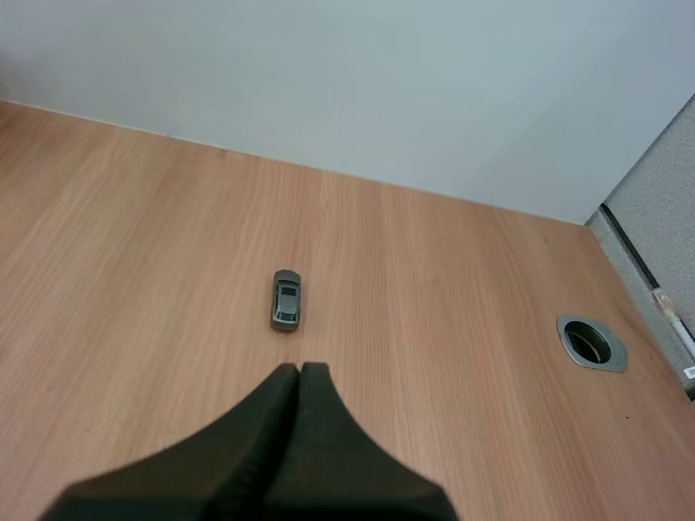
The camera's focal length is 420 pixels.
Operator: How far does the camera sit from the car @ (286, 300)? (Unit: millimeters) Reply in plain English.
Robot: The car @ (286, 300) is at a depth of 383 millimeters.
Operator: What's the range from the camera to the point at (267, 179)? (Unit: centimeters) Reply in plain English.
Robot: The camera sees the point at (267, 179) at a depth of 52.9 centimeters.
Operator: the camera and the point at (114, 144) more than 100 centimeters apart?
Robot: no
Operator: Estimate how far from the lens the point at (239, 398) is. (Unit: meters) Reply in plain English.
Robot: The point at (239, 398) appears at a camera distance of 0.334 meters.
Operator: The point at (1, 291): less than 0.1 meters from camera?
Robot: no
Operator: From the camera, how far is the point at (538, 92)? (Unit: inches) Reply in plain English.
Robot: The estimated depth of the point at (538, 92) from the camera is 19.5 inches.
